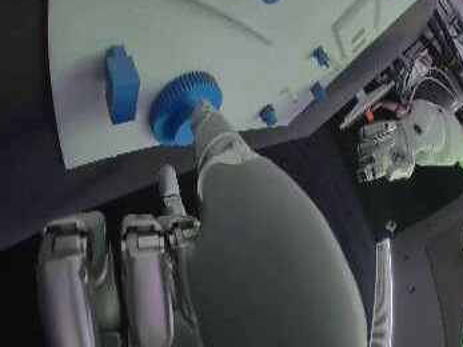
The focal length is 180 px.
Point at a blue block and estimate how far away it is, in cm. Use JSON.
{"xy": [120, 83], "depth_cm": 6.3}
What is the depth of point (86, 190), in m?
0.158
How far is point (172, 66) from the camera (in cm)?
10.0
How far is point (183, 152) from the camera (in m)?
0.224
